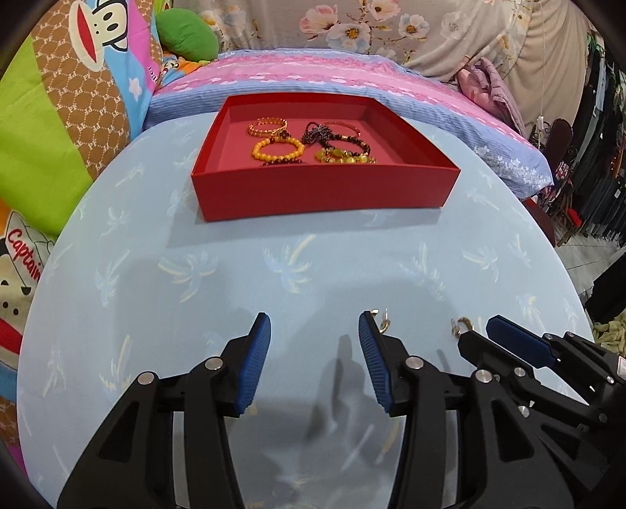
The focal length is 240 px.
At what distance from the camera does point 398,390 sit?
67mm

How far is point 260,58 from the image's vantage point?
70.6cm

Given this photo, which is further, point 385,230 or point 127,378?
point 385,230

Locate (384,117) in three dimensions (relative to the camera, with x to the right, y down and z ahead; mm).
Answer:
(109, -211, 316)

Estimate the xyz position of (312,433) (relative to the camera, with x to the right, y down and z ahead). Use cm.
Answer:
(-0.1, 9.9, 10.6)

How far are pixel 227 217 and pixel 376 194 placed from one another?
12.9 centimetres

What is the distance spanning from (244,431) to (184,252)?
138 millimetres

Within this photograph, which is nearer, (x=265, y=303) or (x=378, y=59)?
(x=265, y=303)

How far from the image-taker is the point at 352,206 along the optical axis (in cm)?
20.9

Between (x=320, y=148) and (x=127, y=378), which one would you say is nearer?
(x=127, y=378)

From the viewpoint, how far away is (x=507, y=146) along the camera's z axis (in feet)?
1.551

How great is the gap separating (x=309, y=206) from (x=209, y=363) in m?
0.154

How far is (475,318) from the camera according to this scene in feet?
0.508

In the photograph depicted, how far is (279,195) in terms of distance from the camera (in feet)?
0.608

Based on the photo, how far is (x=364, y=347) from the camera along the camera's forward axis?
108 mm

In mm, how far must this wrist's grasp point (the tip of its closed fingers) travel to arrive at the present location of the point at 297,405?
52

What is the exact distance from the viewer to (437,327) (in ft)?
0.494

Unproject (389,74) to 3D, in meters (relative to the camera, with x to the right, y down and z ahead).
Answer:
(0.301, -0.713, 0.725)

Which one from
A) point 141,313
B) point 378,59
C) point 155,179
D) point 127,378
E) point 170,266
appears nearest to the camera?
point 127,378

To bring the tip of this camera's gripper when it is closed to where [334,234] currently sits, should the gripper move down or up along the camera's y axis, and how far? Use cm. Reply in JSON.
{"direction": "up", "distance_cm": 5.1}

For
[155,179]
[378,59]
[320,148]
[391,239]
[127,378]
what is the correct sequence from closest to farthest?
[127,378]
[391,239]
[155,179]
[320,148]
[378,59]

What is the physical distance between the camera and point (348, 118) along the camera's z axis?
1.189 feet

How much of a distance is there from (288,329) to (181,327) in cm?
7.2

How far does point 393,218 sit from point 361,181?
5.2cm

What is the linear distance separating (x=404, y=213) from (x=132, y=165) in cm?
35.7

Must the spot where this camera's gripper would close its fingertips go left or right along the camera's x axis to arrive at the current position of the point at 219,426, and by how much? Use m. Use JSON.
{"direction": "left", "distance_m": 0.026}

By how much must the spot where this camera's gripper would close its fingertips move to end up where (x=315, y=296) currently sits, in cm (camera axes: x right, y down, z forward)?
(0.2, -0.6, 3.0)
